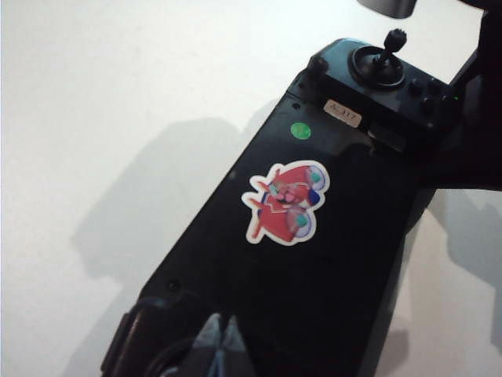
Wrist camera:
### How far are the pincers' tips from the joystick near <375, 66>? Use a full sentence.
The separation between the fingertips and the joystick near <375, 66> measures 6.0 inches.

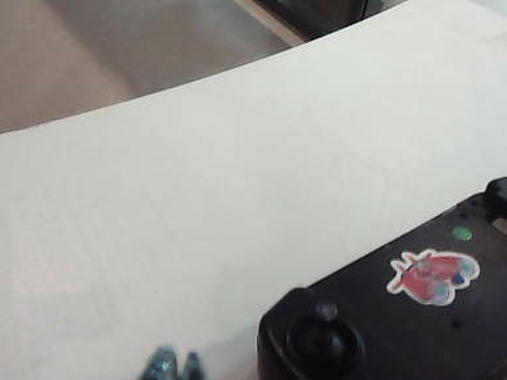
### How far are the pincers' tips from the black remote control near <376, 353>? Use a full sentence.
The separation between the fingertips and the black remote control near <376, 353> measures 6.8 inches.

